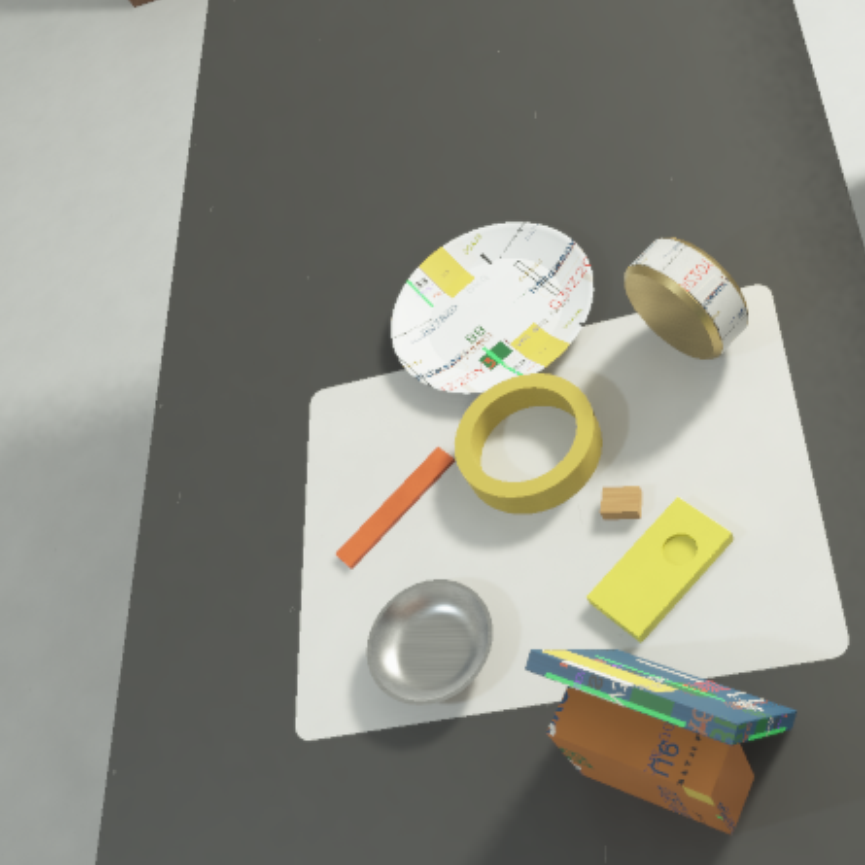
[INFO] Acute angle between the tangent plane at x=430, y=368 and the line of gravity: 66°
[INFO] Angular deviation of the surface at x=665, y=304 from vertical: 0°
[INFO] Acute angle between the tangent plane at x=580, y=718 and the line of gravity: 90°
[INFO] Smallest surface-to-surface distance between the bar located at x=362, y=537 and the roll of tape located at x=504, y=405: 0.7 cm
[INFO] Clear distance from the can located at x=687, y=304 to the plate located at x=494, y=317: 4.0 cm
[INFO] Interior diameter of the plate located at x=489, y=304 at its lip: 15.6 cm
